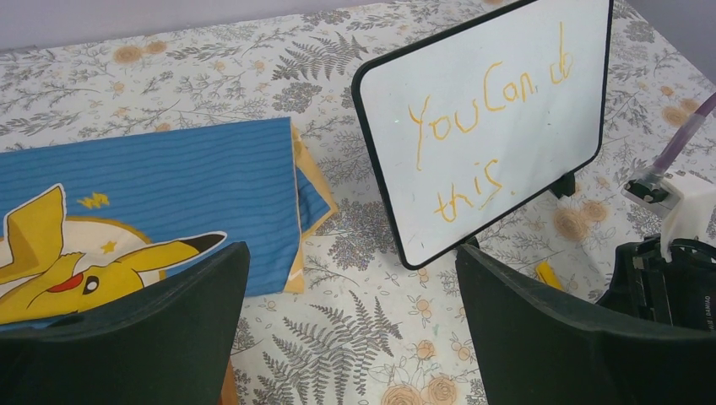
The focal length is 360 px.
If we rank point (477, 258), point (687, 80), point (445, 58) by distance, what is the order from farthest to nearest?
point (687, 80), point (445, 58), point (477, 258)

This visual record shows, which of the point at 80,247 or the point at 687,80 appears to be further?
the point at 687,80

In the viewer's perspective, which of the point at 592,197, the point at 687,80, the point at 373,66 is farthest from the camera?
the point at 687,80

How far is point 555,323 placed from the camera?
0.250 ft

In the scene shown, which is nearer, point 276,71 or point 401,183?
point 401,183

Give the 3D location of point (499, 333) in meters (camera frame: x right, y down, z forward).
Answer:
(0.041, 0.037, 0.106)

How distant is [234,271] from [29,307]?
0.34 m

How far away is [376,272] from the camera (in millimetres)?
393

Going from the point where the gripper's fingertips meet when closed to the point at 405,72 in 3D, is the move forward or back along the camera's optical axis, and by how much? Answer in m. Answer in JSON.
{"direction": "forward", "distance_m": 0.136}

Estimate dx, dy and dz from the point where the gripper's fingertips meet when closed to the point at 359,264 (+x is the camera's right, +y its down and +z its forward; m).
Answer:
(0.002, 0.044, 0.247)

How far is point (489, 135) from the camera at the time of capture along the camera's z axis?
0.35 metres

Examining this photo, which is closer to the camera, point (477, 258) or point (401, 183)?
point (477, 258)

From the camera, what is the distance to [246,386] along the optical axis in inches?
13.10

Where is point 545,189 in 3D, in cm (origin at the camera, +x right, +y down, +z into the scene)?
(21.6, -2.0, 42.2)

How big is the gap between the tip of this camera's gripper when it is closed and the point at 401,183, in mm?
184

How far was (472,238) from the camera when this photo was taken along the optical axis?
38.5 cm

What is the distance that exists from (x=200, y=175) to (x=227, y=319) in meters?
0.33

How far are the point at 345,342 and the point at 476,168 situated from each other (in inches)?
8.46

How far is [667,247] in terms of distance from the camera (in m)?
0.27

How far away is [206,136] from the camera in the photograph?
447 mm

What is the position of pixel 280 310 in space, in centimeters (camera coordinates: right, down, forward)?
(-8.0, 10.6, 36.8)

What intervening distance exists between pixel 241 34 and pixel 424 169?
16.25 inches

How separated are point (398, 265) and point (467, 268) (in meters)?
0.27

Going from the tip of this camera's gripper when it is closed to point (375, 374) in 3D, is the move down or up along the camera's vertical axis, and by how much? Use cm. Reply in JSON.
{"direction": "down", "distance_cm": 14.1}

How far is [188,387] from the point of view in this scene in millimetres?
95

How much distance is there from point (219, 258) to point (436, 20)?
61.6cm

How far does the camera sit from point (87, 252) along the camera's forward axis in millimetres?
374
